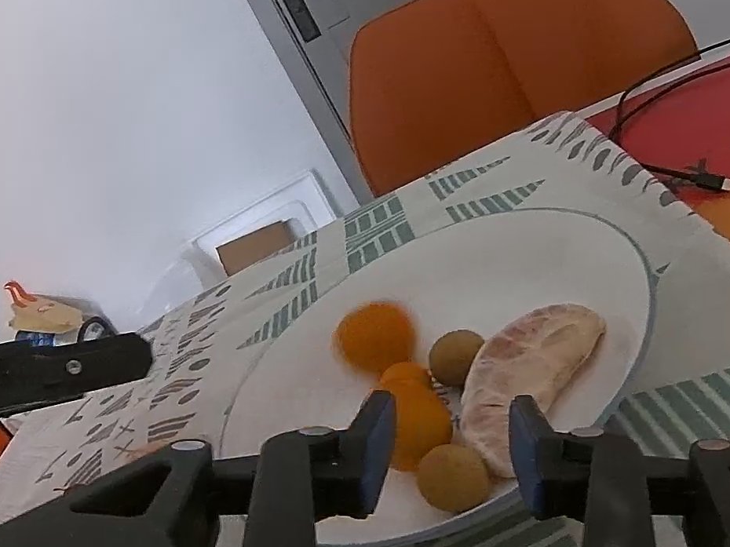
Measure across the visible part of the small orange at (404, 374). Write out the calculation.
Real span ≈ 2.2 cm
Edges: (382, 374), (429, 375)
Span in the image = √((429 - 382)² + (375 - 374)²) = 47 px
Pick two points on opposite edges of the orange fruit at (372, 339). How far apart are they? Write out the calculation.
Real span ≈ 3.9 cm
Edges: (339, 355), (411, 321)
Span in the image = √((411 - 339)² + (355 - 321)²) = 80 px
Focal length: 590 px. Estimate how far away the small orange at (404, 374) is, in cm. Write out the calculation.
Depth = focal length × real span / span in the image = 590 × 2.2 / 47 = 27.6 cm
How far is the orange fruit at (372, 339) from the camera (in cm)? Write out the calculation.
Depth = focal length × real span / span in the image = 590 × 3.9 / 80 = 28.8 cm
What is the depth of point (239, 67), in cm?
157.7
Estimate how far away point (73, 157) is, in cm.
158.9
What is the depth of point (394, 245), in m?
0.45
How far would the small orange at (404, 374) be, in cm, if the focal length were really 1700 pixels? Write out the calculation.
Depth = focal length × real span / span in the image = 1700 × 2.2 / 47 = 79.6 cm
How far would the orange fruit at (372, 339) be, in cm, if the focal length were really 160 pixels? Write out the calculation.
Depth = focal length × real span / span in the image = 160 × 3.9 / 80 = 7.8 cm
